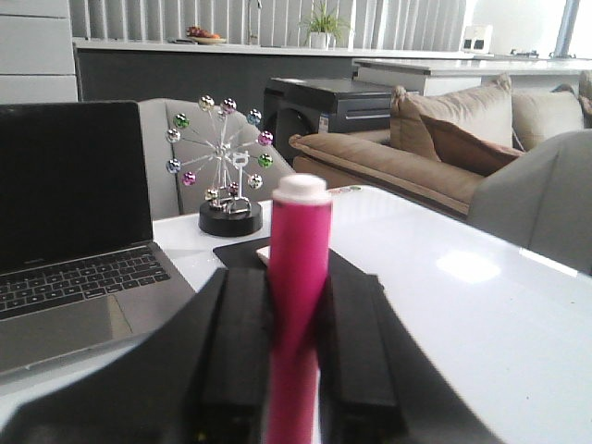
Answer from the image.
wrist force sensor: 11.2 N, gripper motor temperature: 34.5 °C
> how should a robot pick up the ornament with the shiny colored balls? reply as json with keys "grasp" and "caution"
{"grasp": "hold it by the round black base and keep it upright", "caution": "don't squeeze or pull the thin spokes, they could bend"}
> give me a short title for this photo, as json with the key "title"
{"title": "a bright living space seen past a gripper"}
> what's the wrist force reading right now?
the wrist force sensor reads 11.2 N.
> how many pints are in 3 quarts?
there are 6 pints in 3 quarts.
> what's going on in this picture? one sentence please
dark gripper fingers hold up a pink stick-like object with a white end over a white table with an open laptop, and there's a couch with cushions in the background.
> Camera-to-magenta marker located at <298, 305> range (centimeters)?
10.7
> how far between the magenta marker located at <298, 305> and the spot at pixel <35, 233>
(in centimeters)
58.6
